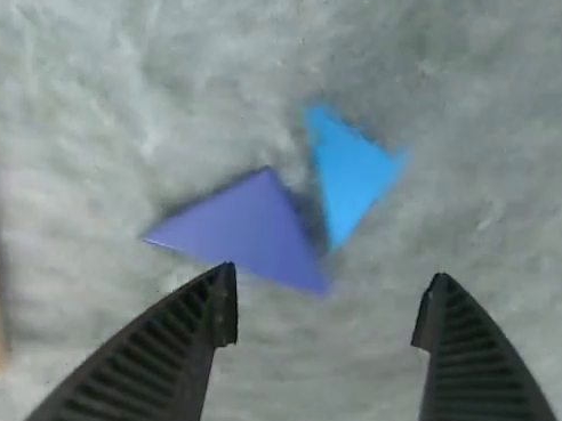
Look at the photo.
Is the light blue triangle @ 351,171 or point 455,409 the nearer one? point 455,409
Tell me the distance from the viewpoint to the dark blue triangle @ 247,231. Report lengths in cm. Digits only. 16.9
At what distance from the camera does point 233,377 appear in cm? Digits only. 19.6
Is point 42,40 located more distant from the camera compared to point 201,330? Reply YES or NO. YES
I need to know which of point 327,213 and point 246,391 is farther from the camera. point 246,391
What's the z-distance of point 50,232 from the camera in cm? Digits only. 17.4
